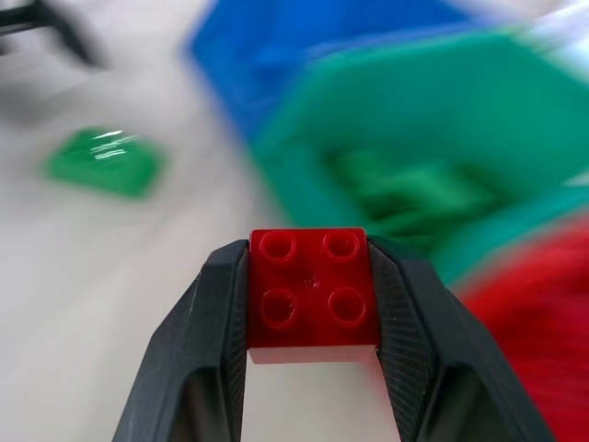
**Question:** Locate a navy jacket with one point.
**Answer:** Navy jacket not found.

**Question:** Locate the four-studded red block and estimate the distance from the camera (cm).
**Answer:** (313,286), 8.6 centimetres

